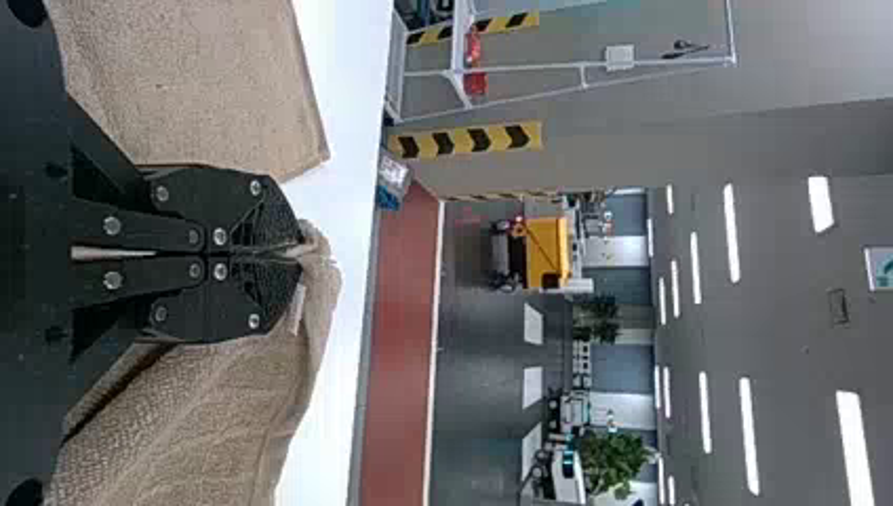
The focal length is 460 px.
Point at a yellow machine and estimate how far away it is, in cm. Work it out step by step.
Position in the image: (531, 256)
Edges: (529, 220), (532, 288)
Size in the image = √((532 - 529)² + (288 - 220)²) = 68 px
Physical size ≈ 67.8 cm
Depth = focal length × physical size / size in the image = 460 × 67.8 / 68 = 458.6 cm
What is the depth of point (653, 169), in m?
2.418
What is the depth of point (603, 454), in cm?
798.7
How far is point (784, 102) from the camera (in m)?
1.827
